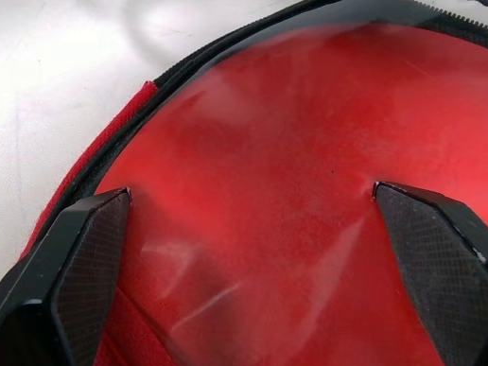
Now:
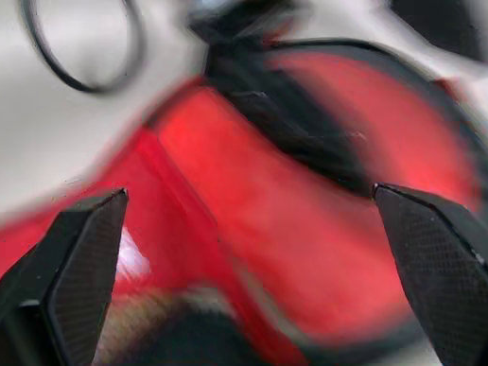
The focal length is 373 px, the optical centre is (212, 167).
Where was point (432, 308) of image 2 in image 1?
on the gripper
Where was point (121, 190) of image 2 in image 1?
on the gripper
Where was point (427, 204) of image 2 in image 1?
on the gripper
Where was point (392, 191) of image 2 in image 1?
on the gripper
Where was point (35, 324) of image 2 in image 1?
on the gripper
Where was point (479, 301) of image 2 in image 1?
on the gripper
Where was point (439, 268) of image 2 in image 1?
on the gripper
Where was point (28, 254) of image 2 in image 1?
on the gripper
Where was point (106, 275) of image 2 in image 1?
on the gripper
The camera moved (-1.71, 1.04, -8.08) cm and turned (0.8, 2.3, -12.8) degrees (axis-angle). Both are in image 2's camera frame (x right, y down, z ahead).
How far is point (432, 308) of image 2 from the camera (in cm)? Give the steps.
Same point in image 1: it moves with the camera, so can't triangulate
Depth by eye ~ 7.7 cm
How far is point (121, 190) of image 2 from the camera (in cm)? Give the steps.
Same point in image 1: it moves with the camera, so can't triangulate
Depth by eye ~ 10.5 cm
